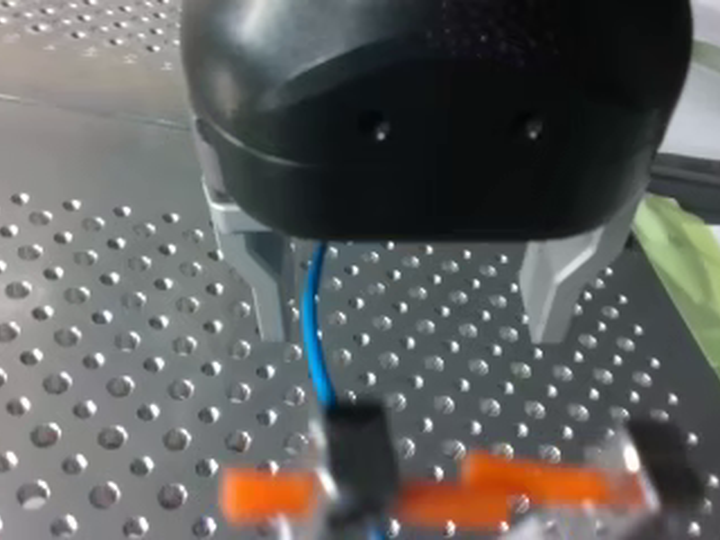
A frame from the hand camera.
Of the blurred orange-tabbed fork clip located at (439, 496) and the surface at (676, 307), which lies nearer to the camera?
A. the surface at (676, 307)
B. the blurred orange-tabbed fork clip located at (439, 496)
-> B
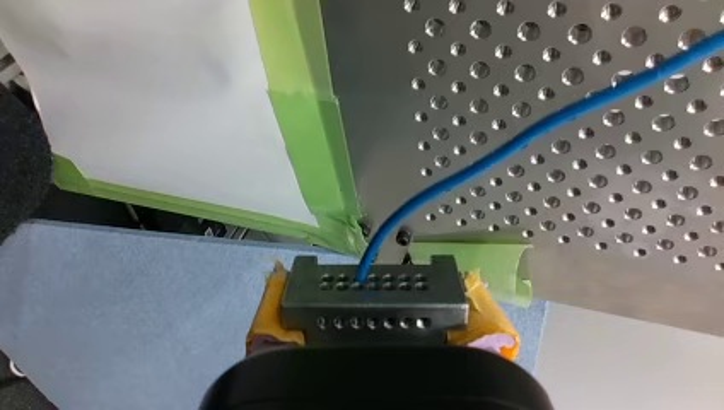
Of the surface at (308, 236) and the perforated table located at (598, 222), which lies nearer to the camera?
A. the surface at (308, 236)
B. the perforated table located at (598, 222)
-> B
